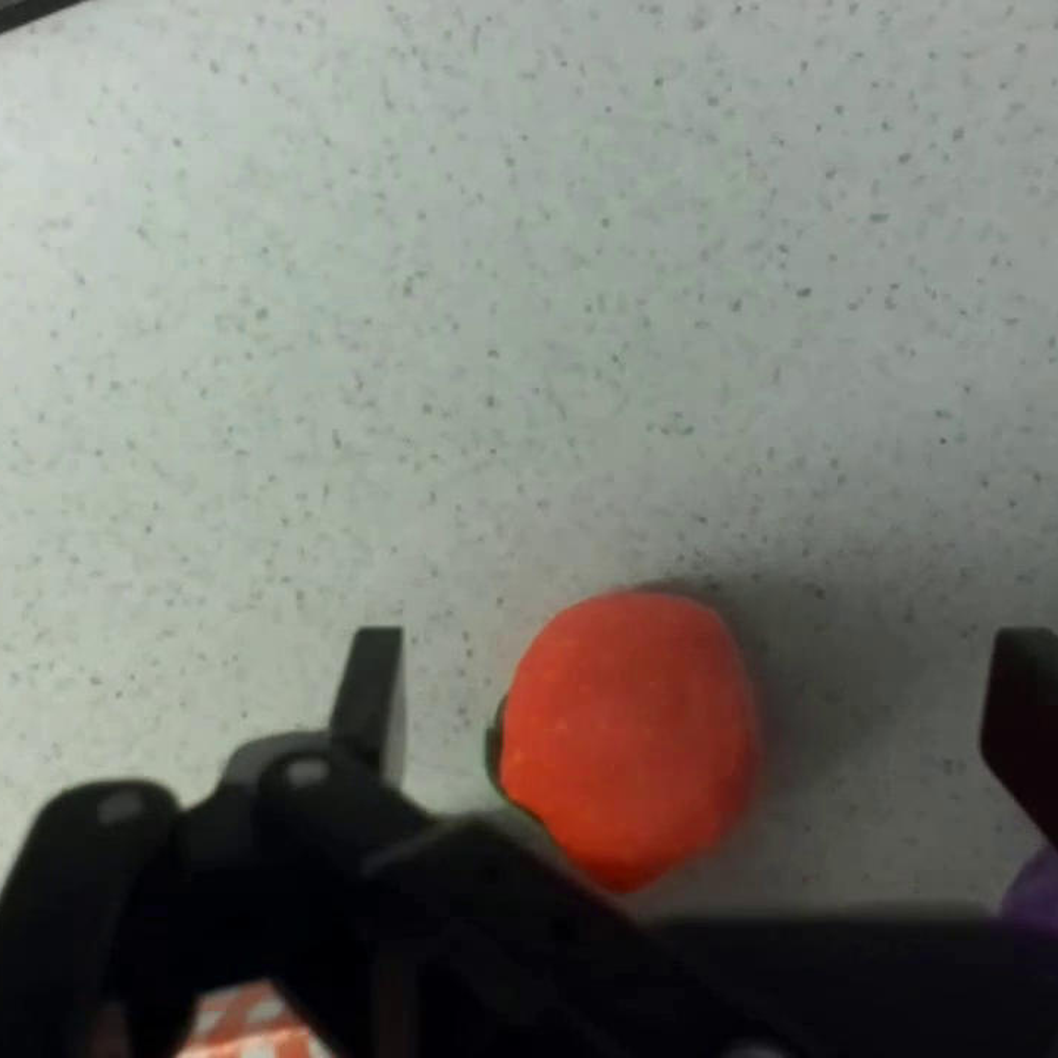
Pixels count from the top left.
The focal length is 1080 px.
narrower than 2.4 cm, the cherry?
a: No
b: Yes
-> a
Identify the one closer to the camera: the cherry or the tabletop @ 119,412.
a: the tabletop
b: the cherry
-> b
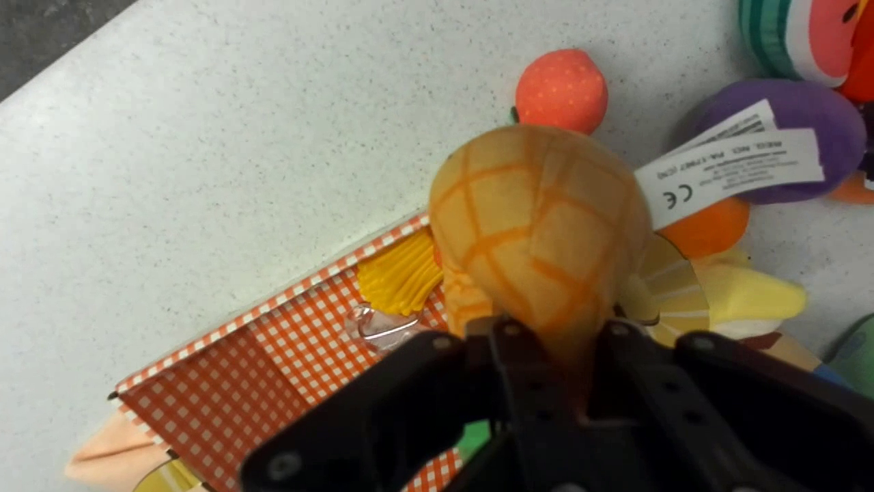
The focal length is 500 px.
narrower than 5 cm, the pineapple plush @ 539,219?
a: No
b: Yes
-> a
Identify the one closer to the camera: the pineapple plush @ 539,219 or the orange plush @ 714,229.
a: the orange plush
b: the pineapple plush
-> b
